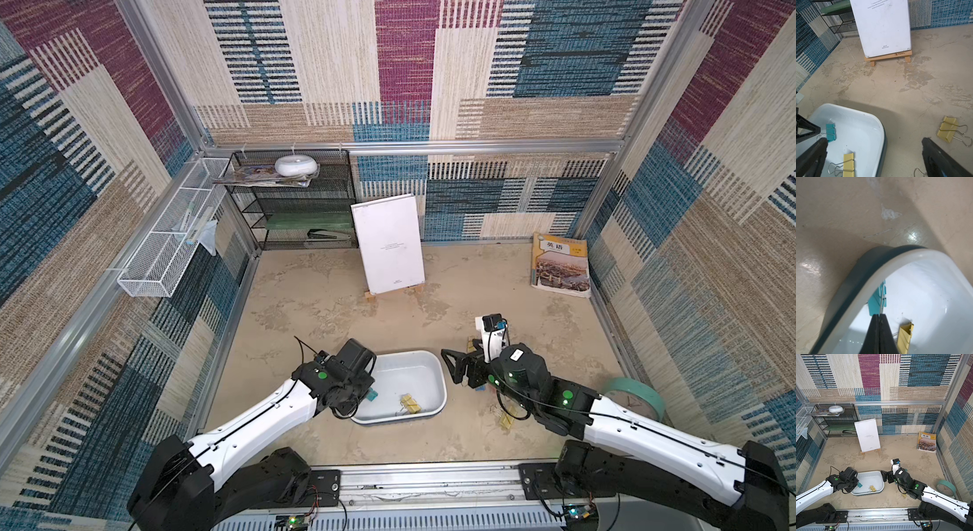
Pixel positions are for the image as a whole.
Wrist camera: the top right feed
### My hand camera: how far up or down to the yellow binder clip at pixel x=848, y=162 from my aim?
The yellow binder clip at pixel x=848, y=162 is 17.8cm down.

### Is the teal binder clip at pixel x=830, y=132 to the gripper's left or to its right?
From what I can see, left.

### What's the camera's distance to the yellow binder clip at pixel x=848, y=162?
Roughly 24.7cm from the viewpoint.

